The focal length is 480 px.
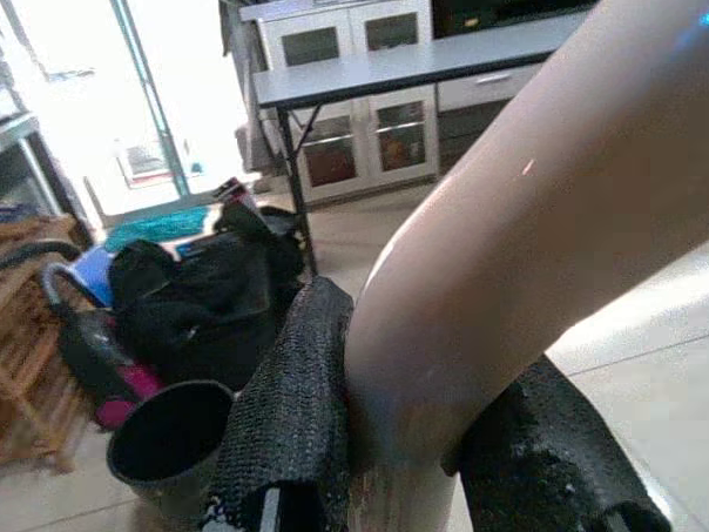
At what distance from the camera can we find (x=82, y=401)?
4.207 feet

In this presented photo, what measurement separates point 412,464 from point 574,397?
2.4 cm

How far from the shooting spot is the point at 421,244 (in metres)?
0.059

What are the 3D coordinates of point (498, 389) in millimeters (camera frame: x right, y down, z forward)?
(19, 16, 62)

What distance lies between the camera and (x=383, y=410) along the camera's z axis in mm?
65

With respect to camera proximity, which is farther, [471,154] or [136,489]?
[136,489]

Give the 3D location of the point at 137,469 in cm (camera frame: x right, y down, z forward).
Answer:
(-43.3, 40.6, 94.2)

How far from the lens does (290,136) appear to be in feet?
4.190

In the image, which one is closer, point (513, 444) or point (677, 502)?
point (513, 444)

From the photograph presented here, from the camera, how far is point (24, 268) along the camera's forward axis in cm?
115.2

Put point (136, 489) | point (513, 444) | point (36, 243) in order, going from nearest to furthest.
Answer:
point (513, 444)
point (136, 489)
point (36, 243)

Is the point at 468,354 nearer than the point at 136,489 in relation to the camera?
Yes

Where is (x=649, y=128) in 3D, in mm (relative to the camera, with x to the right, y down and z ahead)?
(38, -18, 62)

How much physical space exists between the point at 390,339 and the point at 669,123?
0.045 metres

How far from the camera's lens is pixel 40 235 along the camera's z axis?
4.256ft

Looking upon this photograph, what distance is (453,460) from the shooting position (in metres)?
0.071

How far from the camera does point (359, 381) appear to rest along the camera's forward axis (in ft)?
0.213

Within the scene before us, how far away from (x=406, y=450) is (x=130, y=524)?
3.906ft

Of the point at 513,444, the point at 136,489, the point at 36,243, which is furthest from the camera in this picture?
the point at 36,243

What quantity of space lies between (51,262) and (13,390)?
0.345m

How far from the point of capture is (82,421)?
1.280 metres

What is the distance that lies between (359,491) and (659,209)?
0.201 feet
